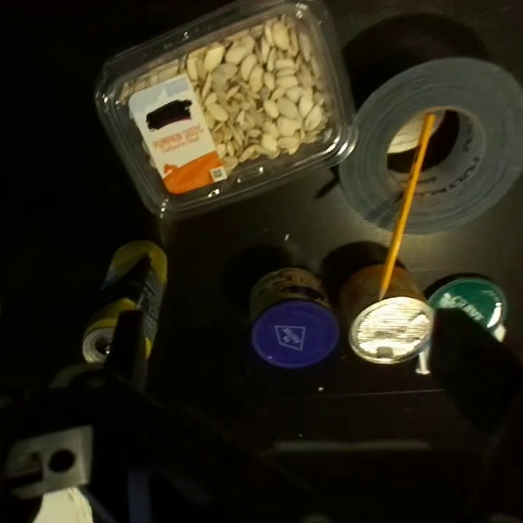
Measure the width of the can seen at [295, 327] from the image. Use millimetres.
82 mm
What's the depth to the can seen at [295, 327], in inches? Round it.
21 in
